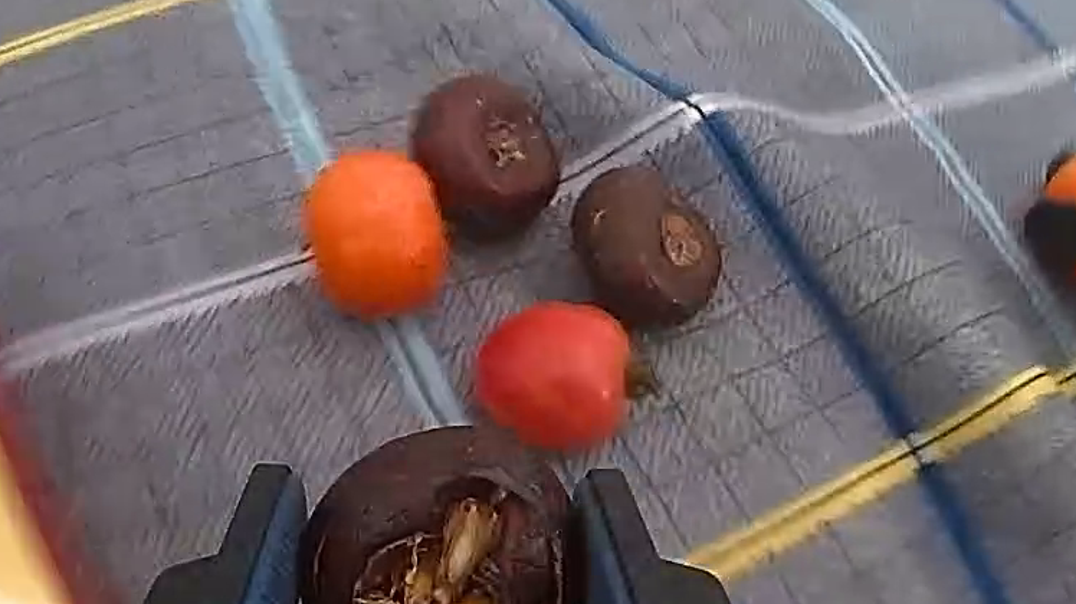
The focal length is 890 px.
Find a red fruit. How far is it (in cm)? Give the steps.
Position in the image: (554, 367)
Opposite edges: (475, 376), (630, 376)
Size in pixels = 630 - 475 = 155 px
Real size ≈ 3.3 cm
Depth = focal length * real size / size in pixels = 890 * 3.3 / 155 = 18.9 cm
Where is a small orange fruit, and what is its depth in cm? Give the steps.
Position in the image: (370, 212)
Opposite edges: (353, 151), (396, 312)
Size in pixels = sqrt((396 - 353)^2 + (312 - 151)^2) = 167 px
Real size ≈ 3.8 cm
Depth = focal length * real size / size in pixels = 890 * 3.8 / 167 = 20.3 cm
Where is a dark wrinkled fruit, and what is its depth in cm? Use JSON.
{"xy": [442, 555], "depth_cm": 10.6}
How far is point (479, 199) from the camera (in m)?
0.214
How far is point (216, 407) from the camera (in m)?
0.203
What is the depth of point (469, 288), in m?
0.224
